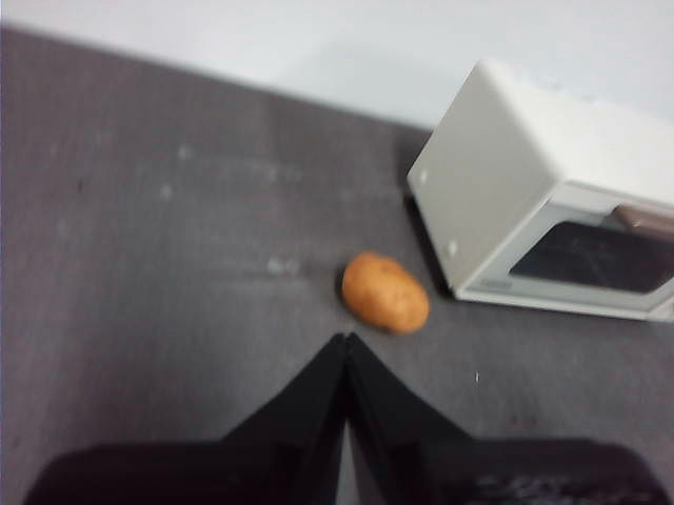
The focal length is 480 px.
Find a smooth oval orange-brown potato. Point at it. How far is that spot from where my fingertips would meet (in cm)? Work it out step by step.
Where the fingertips would meet: at (348, 368), depth ~ 12.3 cm
Smooth oval orange-brown potato: at (387, 294), depth ~ 45.3 cm
Forward = object depth - fingertip depth = 45.3 - 12.3 = 33.0 cm
Right of the fingertips ~ 3.9 cm
Down from the fingertips ~ 0.9 cm
Distance = sqrt(forward**2 + right**2 + down**2) = sqrt(33.0**2 + 3.9**2 + 0.9**2) = 33.2 cm
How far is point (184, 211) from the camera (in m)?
0.483
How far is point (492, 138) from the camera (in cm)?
47.9
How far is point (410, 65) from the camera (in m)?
0.720
